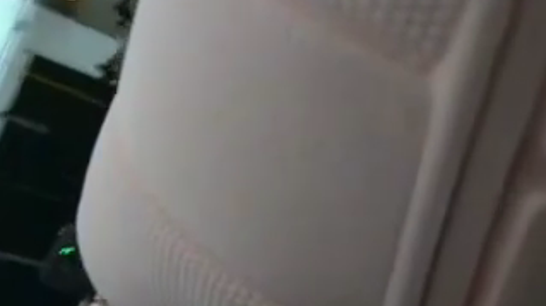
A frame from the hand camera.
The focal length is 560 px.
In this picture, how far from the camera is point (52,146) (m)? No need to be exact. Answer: 4.3
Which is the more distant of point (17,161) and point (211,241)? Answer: point (17,161)
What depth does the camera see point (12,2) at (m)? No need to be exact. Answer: 4.4
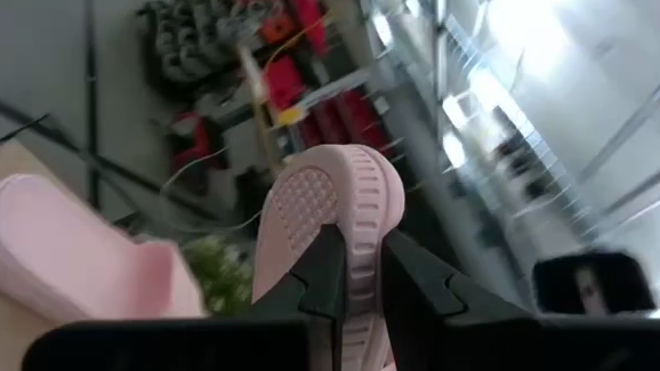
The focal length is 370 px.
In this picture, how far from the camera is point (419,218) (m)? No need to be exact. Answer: 4.4
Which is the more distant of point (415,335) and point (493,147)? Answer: point (493,147)
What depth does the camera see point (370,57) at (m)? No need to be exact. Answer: 4.9
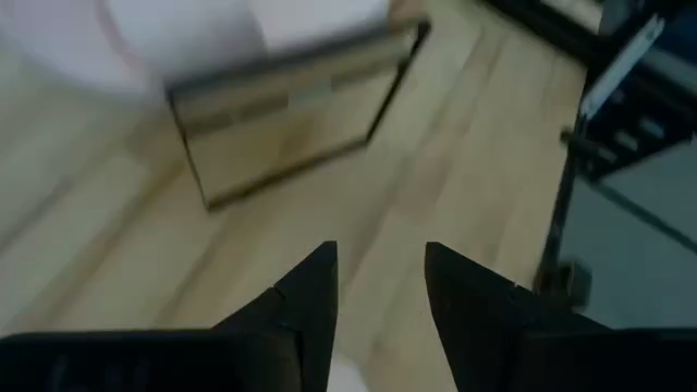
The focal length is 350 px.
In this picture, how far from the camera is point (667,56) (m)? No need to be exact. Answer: 0.6
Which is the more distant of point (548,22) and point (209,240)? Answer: point (548,22)
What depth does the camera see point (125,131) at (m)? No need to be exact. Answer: 0.4
